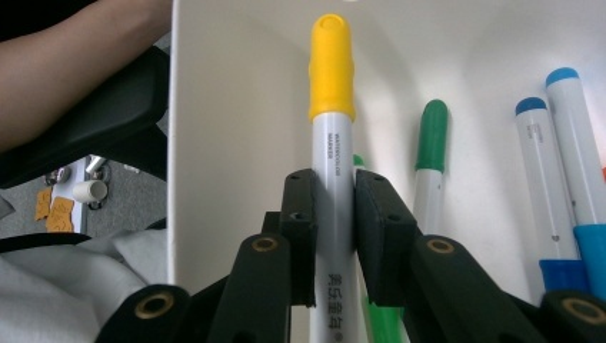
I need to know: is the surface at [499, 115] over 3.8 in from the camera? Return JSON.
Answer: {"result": true}
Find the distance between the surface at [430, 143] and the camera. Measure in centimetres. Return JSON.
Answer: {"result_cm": 18.3}
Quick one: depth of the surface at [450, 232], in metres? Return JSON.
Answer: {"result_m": 0.180}
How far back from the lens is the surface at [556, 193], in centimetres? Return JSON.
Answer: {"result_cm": 15.6}
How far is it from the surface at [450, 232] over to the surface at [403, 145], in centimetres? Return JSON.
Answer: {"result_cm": 6.1}
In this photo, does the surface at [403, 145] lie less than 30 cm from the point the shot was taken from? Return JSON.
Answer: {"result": true}
